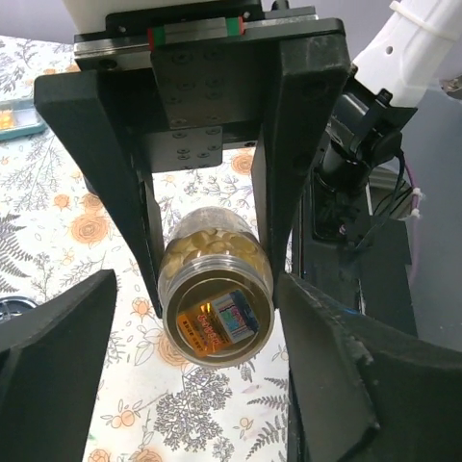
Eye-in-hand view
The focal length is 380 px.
[request] If you want to line up with the lid at (6, 308), is it a left or a right move?
Options: left | right
[reply] left
[request] If the gripper moves 0.2 meters in the direction it points, is it still short of the lid at (6, 308), or not?
Options: No | Yes
[reply] No
